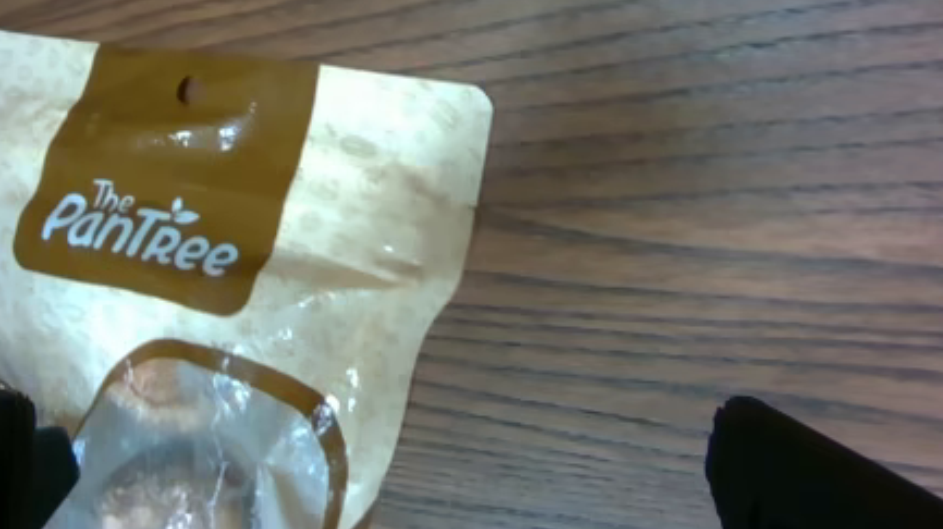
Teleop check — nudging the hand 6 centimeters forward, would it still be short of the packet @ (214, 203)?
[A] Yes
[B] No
[A]

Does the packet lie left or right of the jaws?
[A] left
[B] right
[A]

